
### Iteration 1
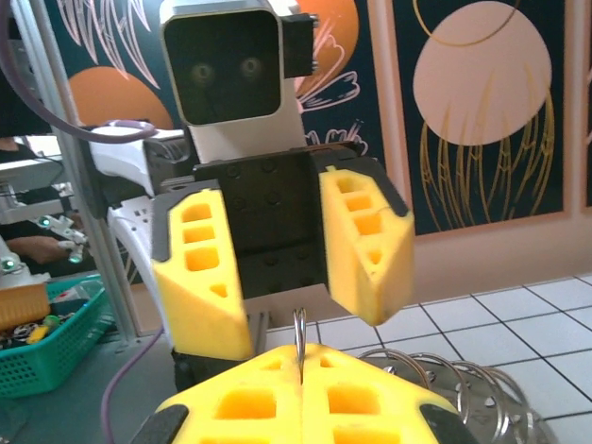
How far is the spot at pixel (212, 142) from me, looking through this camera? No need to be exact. 17 cm.
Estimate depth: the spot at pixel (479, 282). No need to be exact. 78 cm.
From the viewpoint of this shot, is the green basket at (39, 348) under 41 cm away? No.

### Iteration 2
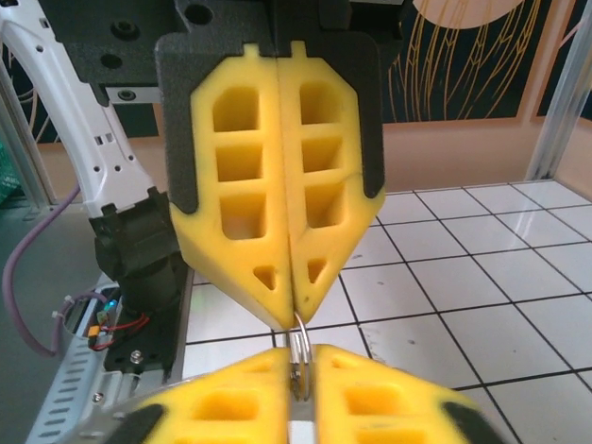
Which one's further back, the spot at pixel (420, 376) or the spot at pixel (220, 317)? The spot at pixel (220, 317).

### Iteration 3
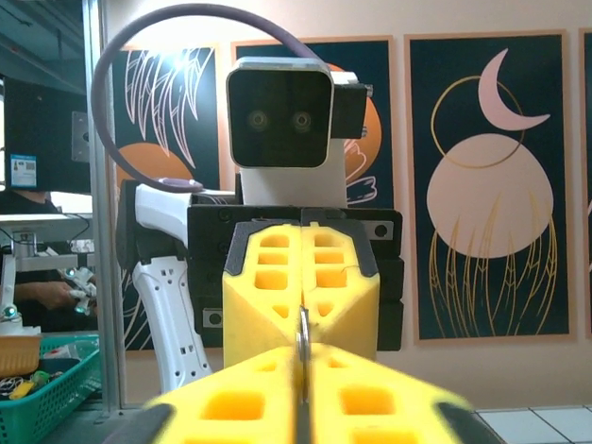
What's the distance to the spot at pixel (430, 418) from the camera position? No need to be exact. 6 cm.
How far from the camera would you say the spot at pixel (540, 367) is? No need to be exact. 75 cm.
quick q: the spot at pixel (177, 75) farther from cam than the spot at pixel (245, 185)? Yes.
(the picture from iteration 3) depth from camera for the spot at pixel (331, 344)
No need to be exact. 10 cm.
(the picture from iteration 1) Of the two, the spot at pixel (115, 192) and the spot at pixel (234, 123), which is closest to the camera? The spot at pixel (234, 123).

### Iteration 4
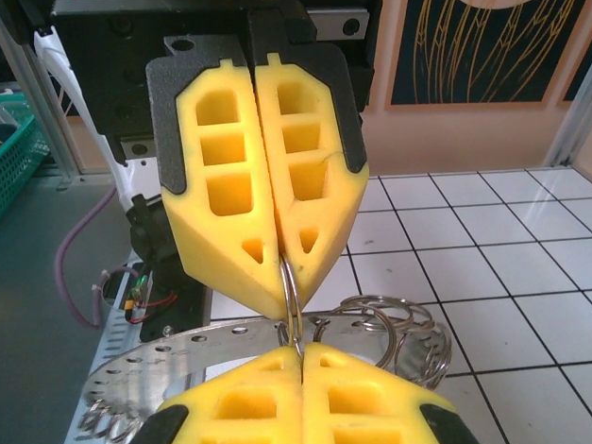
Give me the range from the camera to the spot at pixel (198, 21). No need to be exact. 11 cm.
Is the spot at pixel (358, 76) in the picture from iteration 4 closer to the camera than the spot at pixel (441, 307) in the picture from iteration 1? Yes.
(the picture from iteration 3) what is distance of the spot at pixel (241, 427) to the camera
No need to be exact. 6 cm.

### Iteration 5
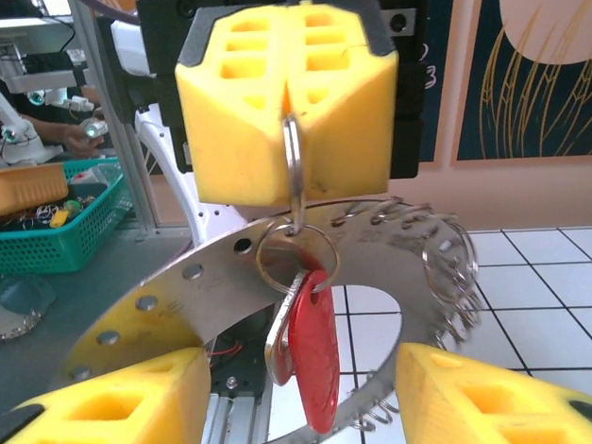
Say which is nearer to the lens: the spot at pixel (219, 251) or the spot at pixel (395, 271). The spot at pixel (219, 251).
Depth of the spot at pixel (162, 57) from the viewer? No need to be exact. 13 cm.
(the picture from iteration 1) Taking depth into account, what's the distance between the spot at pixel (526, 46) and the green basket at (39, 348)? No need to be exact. 99 cm.
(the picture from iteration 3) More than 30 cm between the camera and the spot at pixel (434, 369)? Yes.
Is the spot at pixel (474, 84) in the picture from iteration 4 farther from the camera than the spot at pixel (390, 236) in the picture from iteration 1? Yes.
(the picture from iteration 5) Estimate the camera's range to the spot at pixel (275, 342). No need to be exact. 9 cm.
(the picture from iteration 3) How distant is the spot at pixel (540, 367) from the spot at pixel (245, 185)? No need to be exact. 83 cm.
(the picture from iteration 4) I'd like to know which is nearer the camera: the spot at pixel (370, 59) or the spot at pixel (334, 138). The spot at pixel (334, 138).
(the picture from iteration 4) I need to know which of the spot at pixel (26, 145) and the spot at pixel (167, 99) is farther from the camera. The spot at pixel (26, 145).
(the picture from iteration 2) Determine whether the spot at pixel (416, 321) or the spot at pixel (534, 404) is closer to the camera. The spot at pixel (534, 404).
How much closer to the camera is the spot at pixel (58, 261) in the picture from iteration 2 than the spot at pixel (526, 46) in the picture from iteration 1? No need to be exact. 15 cm.
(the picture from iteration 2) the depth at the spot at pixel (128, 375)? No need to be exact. 38 cm.
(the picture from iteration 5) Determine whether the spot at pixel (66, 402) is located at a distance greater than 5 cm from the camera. Yes.
